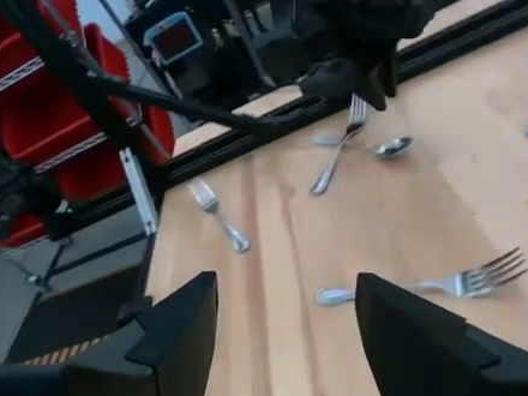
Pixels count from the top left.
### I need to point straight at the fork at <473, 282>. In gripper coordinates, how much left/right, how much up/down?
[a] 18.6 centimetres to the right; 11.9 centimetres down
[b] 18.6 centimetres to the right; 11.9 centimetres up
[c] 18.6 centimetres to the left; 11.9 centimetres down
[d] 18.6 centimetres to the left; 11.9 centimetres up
a

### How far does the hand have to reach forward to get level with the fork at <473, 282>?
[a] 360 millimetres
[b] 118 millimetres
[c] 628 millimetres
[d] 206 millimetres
d

